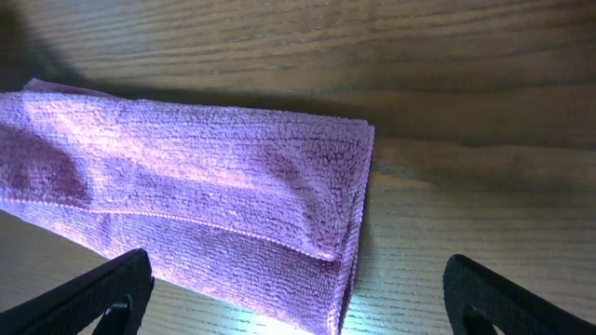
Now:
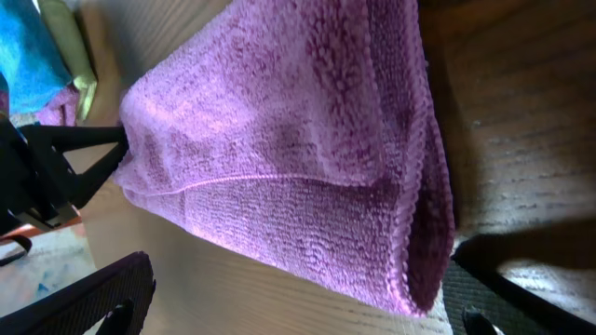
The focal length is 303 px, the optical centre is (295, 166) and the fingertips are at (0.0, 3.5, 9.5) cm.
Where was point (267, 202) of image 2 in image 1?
[237, 251]
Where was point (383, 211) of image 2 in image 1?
[331, 275]
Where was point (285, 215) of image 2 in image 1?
[255, 264]
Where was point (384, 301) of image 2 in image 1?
[320, 328]
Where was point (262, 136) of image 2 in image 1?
[245, 202]
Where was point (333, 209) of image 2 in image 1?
[297, 268]
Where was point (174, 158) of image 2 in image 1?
[113, 180]
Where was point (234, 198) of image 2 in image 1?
[194, 239]
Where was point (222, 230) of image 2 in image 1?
[172, 263]
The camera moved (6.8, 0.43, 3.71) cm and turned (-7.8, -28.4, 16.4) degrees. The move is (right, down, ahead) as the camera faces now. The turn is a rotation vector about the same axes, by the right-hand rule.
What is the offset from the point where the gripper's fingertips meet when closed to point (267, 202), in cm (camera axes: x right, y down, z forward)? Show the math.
Same point in image 1: (237, 251)
Lens distortion: small
With the camera's turn undone = (237, 251) rotated by (7.8, 28.4, -16.4) degrees = (410, 201)
Parallax in x = 410 − 267 = 143 px
Pixels from centre = 410 − 295 = 115 px
Depth = (focal length × move right − pixels from centre × move ahead) ÷ parallax = (303 × 6.8 − 115 × 3.71) ÷ 143 = (2060.4 − 426.65) ÷ 143 = 1633.75 ÷ 143 = 11.4 cm
Right of the camera = (x − centre x) × depth ÷ focal length = (267 − 295) × 11.4 ÷ 303 = -1.1 cm
Down from the camera = (y − centre y) × depth ÷ focal length = (202 − 166) × 11.4 ÷ 303 = 1.4 cm
From the fingertips = (right, down, depth) − fingertips = (-1.1, 1.4, 11.4) − (0.0, 3.5, 9.5) = (-1.1, -2.1, 1.9) cm
Between the fingers? no
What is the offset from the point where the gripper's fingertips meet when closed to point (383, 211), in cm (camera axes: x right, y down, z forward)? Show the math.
Same point in image 1: (331, 275)
Lens distortion: small
With the camera's turn undone = (331, 275) rotated by (7.8, 28.4, -16.4) degrees = (534, 208)
Parallax in x = 534 − 383 = 151 px
Pixels from centre = 534 − 295 = 239 px
Depth = (focal length × move right − pixels from centre × move ahead) ÷ parallax = (303 × 6.8 − 239 × 3.71) ÷ 151 = (2060.4 − 886.69) ÷ 151 = 1173.71 ÷ 151 = 7.8 cm
Right of the camera = (x − centre x) × depth ÷ focal length = (383 − 295) × 7.8 ÷ 303 = 2.3 cm
Down from the camera = (y − centre y) × depth ÷ focal length = (211 − 166) × 7.8 ÷ 303 = 1.2 cm
From the fingertips = (right, down, depth) − fingertips = (2.3, 1.2, 7.8) − (0.0, 3.5, 9.5) = (2.3, -2.3, -1.7) cm
Between the fingers? no
